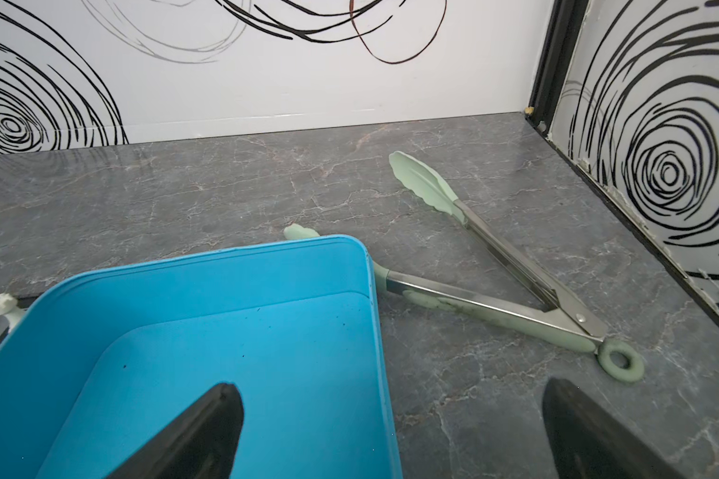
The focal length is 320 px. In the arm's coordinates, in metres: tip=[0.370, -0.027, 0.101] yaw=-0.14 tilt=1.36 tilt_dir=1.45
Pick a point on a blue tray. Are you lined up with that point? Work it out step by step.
Blue tray: pixel (223, 268)
Spot straight below the gripper: (391, 439)
Offset right in the image ≈ -0.104 m
Offset up in the image ≈ 0.092 m
Image right, in the arm's axes = (cos(yaw), sin(yaw)) = (cos(-0.14), sin(-0.14)) = (0.990, -0.140)
Image up, in the arm's axes = (-sin(yaw), cos(yaw)) = (0.140, 0.990)
Move = offset right × image right + offset up × image up = -0.104 × (0.990, -0.140) + 0.092 × (0.140, 0.990) = (-0.090, 0.106) m
Target = tip + move = (0.370, -0.027) + (-0.090, 0.106) = (0.280, 0.079) m
Length of the move = √((-0.090)² + 0.106²) = 0.139 m
Lined up (within 0.02 m)? 0.139 ≥ 0.02, so no
